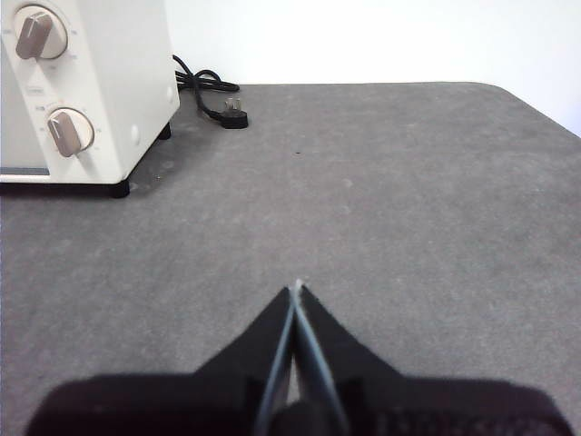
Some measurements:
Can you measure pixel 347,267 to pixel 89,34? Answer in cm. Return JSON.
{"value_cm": 26.1}
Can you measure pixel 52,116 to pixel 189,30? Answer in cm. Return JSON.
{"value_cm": 41.1}
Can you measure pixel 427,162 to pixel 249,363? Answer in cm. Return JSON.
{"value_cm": 43.4}
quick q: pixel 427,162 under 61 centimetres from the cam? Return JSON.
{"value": true}
